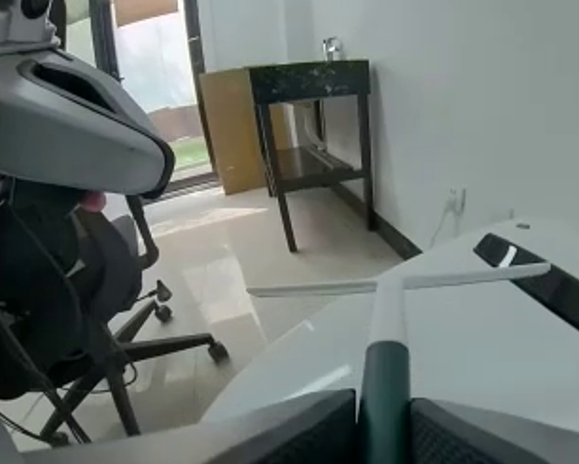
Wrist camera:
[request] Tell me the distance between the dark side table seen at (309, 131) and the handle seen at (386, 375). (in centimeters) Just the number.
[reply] 219.0
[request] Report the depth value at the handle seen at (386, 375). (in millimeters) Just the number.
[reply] 101
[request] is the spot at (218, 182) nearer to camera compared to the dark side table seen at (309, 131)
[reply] No.
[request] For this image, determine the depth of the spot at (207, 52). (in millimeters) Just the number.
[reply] 2213
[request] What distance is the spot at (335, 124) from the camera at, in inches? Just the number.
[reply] 67.8
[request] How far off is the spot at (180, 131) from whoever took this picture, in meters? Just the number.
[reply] 2.826
